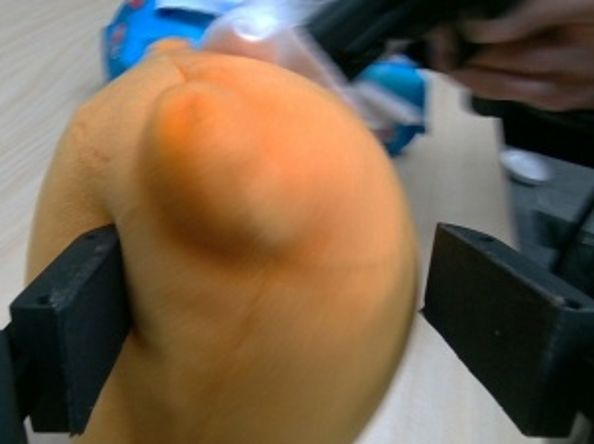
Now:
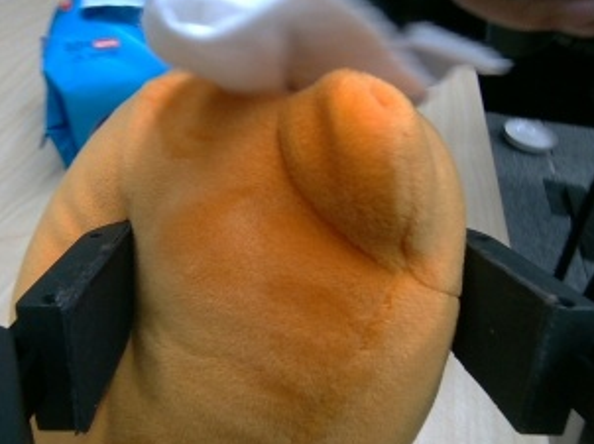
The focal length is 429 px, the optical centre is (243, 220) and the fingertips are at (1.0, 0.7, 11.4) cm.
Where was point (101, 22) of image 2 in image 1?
[173, 21]
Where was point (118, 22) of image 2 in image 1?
[188, 23]
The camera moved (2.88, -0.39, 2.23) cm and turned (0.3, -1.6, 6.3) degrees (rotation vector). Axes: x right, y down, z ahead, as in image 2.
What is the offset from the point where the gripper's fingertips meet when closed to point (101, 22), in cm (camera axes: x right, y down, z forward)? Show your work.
In image 1: (173, 21)
Lens distortion: small
Corrected for the turn = (173, 21) rotated by (-0.3, 1.6, -6.3) degrees = (164, 33)
Shift in x = 164 - 101 = 63 px
Pixels from centre = 164 - 243 = -79 px
Depth = (focal length · move right - pixels from centre · move ahead) / shift = (429 · 2.88 - (-79) · 2.23) / 63 = (1235.52 - (-176.17)) / 63 = 1411.69 / 63 = 22.4 cm
Right of the camera ≈ -7.6 cm
Down from the camera ≈ -10.5 cm
From the fingertips = (right, down, depth) - fingertips = (-7.6, -10.5, 22.4) - (1.0, 0.7, 11.4) = (-8.6, -11.2, 11.0) cm
If I closed now, would that point be between the fingertips? no
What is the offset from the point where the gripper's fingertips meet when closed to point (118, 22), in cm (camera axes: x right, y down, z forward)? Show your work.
In image 1: (188, 23)
Lens distortion: small
Corrected for the turn = (188, 23) rotated by (-0.3, 1.6, -6.3) degrees = (179, 33)
Shift in x = 179 - 118 = 61 px
Pixels from centre = 179 - 243 = -64 px
Depth = (focal length · move right - pixels from centre · move ahead) / shift = (429 · 2.88 - (-64) · 2.23) / 61 = (1235.52 - (-142.72)) / 61 = 1378.24 / 61 = 22.6 cm
Right of the camera = (x - centre x) · depth / focal length = (118 - 243) · 22.6 / 429 = -6.6 cm
Down from the camera = (y - centre y) · depth / focal length = (22 - 220) · 22.6 / 429 = -10.4 cm
From the fingertips = (right, down, depth) - fingertips = (-6.6, -10.4, 22.6) - (1.0, 0.7, 11.4) = (-7.6, -11.1, 11.2) cm
If I closed now, would that point be between the fingertips? no
